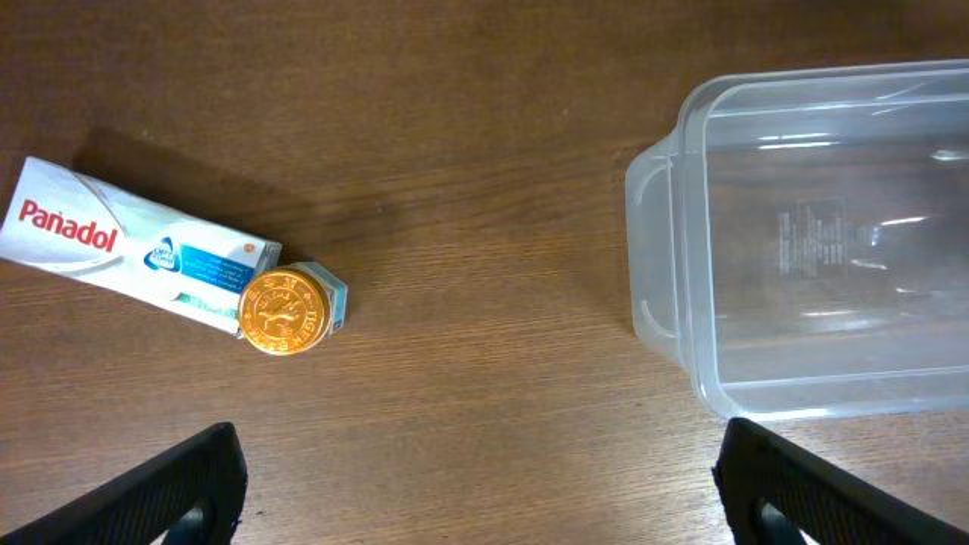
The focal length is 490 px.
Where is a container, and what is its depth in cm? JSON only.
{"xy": [798, 189], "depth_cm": 28.6}
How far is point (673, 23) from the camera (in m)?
0.279
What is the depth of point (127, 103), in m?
0.260
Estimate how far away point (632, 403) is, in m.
0.285
